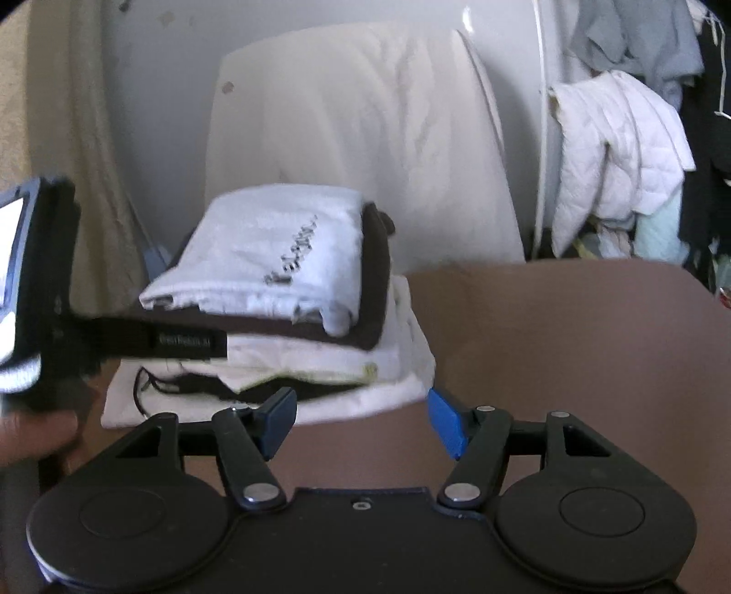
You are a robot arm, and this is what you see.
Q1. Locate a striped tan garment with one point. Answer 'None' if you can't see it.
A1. None

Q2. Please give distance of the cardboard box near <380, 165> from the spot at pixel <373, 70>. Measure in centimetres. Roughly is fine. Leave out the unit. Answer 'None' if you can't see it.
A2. None

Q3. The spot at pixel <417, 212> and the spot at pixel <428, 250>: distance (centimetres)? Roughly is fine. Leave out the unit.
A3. 10

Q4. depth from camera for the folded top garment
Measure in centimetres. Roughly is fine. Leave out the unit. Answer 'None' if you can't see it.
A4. 38

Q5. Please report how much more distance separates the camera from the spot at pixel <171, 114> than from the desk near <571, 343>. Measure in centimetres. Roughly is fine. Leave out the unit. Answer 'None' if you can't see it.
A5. 30

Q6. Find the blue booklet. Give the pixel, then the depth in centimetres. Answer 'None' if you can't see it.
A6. None

